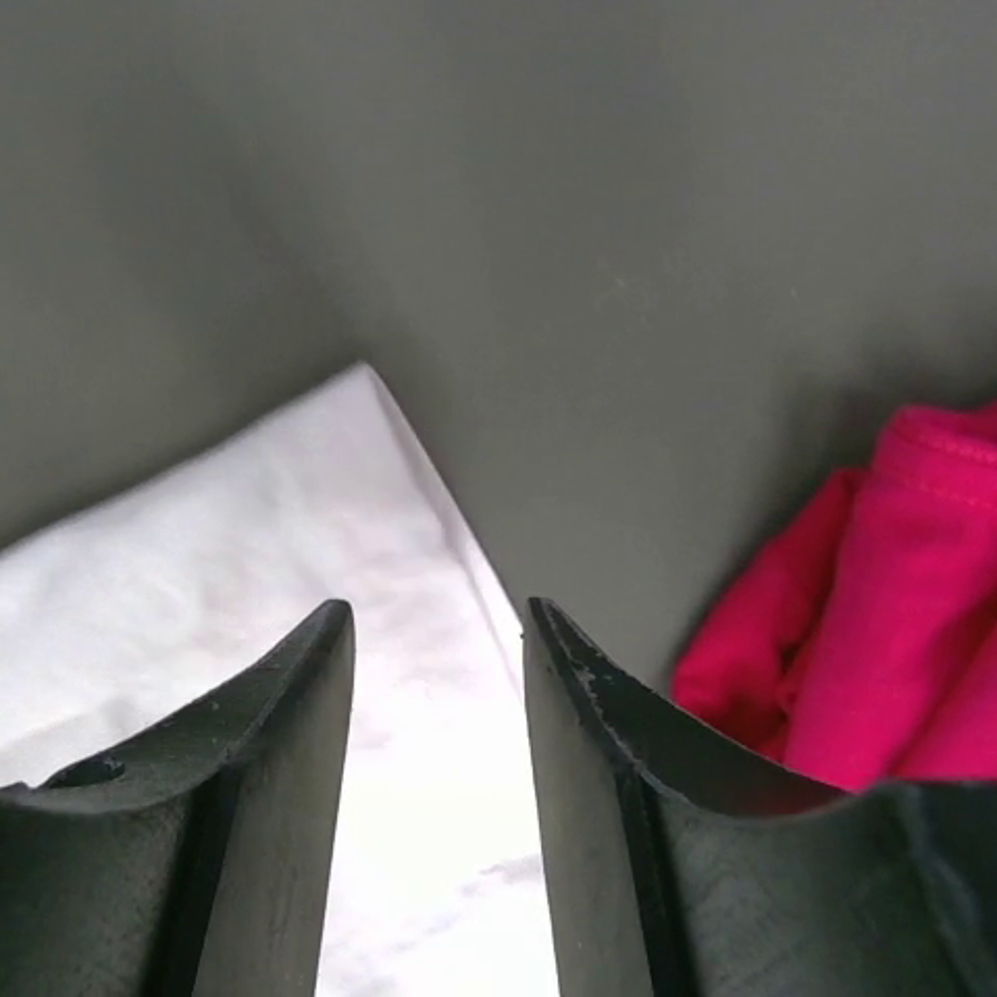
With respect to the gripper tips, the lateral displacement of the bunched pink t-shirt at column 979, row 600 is 99 mm to the right.
